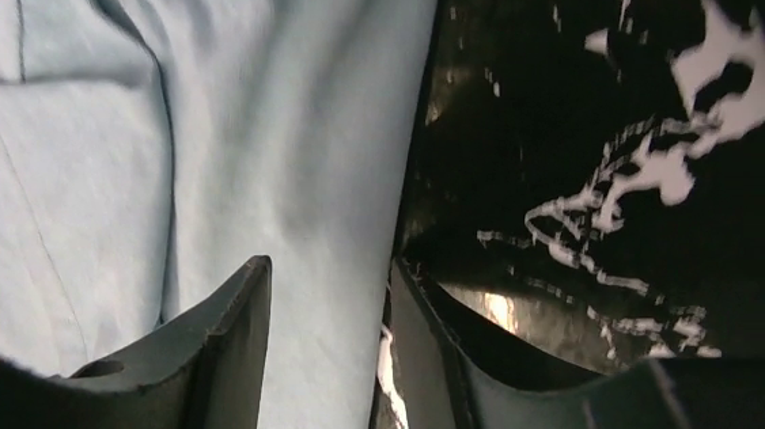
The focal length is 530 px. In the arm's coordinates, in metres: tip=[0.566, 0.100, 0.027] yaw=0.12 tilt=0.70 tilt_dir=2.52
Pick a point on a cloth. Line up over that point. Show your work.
Cloth: at (159, 68)
Spot straight below the gripper: (348, 253)
Offset right in the image: about -0.065 m
Offset up in the image: about 0.048 m
Image right, in the arm's axes = (cos(yaw), sin(yaw)) = (cos(0.12), sin(0.12)) = (0.993, 0.120)
Image up, in the arm's axes = (-sin(yaw), cos(yaw)) = (-0.120, 0.993)
Move = offset right * image right + offset up * image up = -0.065 * (0.993, 0.120) + 0.048 * (-0.120, 0.993) = (-0.070, 0.040) m
Target = tip + move = (0.566, 0.100) + (-0.070, 0.040) = (0.496, 0.140) m
Length of the move = sqrt((-0.070)^2 + 0.040^2) = 0.081 m
Already lined up (within 0.02 m)? 0.081 >= 0.02, so no
